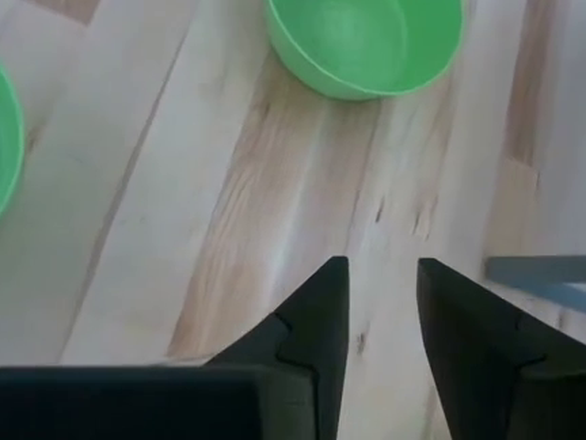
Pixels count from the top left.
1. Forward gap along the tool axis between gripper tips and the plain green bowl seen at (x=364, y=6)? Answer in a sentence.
Measured along the approach axis, the fingertips are short of the plain green bowl seen at (x=364, y=6) by 8.1 in.
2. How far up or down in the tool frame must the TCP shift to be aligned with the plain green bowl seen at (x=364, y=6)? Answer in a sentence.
In the gripper's frame, the vertical correction needed to align with the plain green bowl seen at (x=364, y=6) is 2.9 in up.
